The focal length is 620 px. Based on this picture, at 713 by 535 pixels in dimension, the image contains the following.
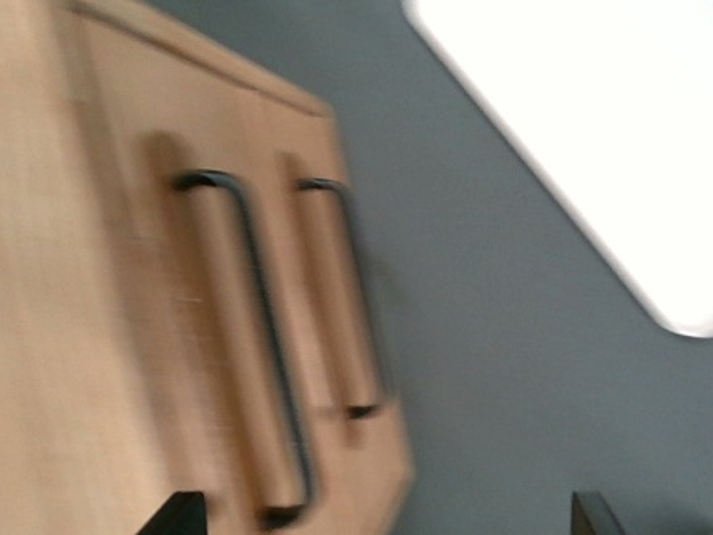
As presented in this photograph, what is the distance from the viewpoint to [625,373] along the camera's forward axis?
507 mm

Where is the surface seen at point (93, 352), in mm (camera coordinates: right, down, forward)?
(-100, 33, 246)

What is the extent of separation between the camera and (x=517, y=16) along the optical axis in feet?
1.65

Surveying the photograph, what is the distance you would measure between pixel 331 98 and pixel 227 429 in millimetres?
355

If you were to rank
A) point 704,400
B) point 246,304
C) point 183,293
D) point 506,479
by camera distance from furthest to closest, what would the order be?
point 506,479 > point 704,400 > point 246,304 > point 183,293

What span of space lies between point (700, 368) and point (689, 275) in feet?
0.26

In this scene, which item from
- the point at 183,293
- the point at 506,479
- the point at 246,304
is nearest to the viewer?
the point at 183,293

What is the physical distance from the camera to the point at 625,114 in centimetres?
48.6

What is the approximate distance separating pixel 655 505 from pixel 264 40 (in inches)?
21.19

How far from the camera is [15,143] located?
0.25 m

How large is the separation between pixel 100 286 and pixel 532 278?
374mm

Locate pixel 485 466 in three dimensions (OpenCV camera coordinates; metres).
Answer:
(0.119, 0.183, 0.552)

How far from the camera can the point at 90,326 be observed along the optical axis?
246mm

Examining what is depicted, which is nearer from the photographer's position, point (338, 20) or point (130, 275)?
point (130, 275)

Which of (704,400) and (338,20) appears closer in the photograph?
(704,400)

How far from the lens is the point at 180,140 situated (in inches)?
11.85

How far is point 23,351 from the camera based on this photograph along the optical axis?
0.839ft

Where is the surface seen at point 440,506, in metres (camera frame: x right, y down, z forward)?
(0.079, 0.226, 0.569)

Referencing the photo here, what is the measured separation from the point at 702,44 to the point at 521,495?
41.1 cm

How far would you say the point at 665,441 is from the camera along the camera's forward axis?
0.50m

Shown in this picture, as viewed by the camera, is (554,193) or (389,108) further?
(389,108)

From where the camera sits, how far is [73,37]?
0.25m

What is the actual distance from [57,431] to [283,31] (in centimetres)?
41.5
